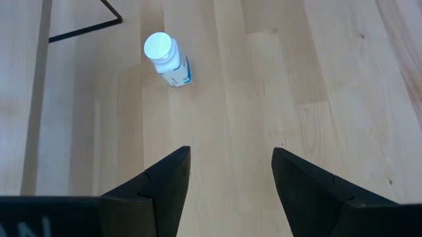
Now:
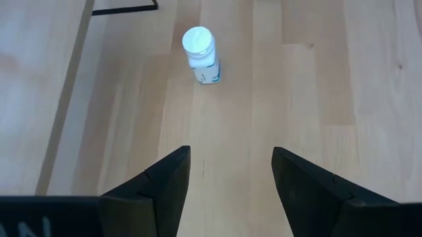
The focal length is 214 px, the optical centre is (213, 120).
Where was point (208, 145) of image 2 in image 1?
[190, 145]
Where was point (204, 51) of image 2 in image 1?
[167, 55]
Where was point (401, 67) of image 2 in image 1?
[363, 37]
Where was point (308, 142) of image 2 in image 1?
[285, 125]
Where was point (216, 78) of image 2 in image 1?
[187, 79]
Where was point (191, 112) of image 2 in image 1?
[169, 116]
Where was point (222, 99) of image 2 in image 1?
[197, 98]
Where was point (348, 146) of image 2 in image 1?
[324, 122]
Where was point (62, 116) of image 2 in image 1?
[34, 142]
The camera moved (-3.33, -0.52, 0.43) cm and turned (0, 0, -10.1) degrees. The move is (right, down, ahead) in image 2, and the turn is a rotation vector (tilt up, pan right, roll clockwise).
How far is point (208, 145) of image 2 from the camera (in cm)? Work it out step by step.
Match in image 1: (190, 145)
Lens distortion: small
Corrected for the turn = (190, 145) rotated by (0, 0, 10.1) degrees = (186, 141)
Shift in x = 186 − 208 = -22 px
Pixels from centre = 186 − 213 = -27 px
Depth = (focal length × move right − pixels from centre × move ahead) ÷ shift = (214 × (-3.33) − (-27) × 0.43) ÷ (-22) = (-712.62 − (-11.61)) ÷ (-22) = -701.01 ÷ (-22) = 31.9 cm
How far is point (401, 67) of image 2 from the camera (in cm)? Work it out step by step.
Match in image 1: (363, 37)
Lens distortion: small
Corrected for the turn = (363, 37) rotated by (0, 0, 10.1) degrees = (375, 65)
Shift in x = 375 − 401 = -26 px
Pixels from centre = 375 − 213 = 162 px
Depth = (focal length × move right − pixels from centre × move ahead) ÷ shift = (214 × (-3.33) − 162 × 0.43) ÷ (-26) = (-712.62 − 69.66) ÷ (-26) = -782.28 ÷ (-26) = 30.1 cm
